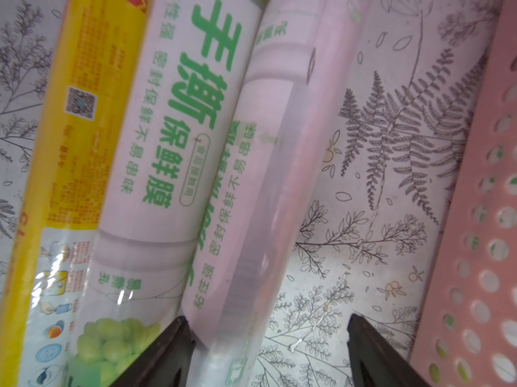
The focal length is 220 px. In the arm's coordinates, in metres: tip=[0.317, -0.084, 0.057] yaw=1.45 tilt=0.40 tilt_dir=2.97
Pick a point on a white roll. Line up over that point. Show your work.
White roll: at (259, 201)
Where the gripper would land: (274, 309)
Gap right in the picture: about -0.006 m
Gap up in the picture: about 0.050 m
Picture right, in the arm's axes = (cos(yaw), sin(yaw)) = (cos(1.45), sin(1.45)) = (0.121, 0.993)
Picture up, in the arm's axes = (-sin(yaw), cos(yaw)) = (-0.993, 0.121)
Move = gap right * picture right + gap up * picture up = -0.006 * (0.121, 0.993) + 0.050 * (-0.993, 0.121) = (-0.050, 0.000) m
New position = tip + move = (0.317, -0.084) + (-0.050, 0.000) = (0.267, -0.084) m
Distance to move = sqrt((-0.050)^2 + 0.000^2) = 0.050 m
Lined up already (within 0.02 m)? 0.050 >= 0.02, so no
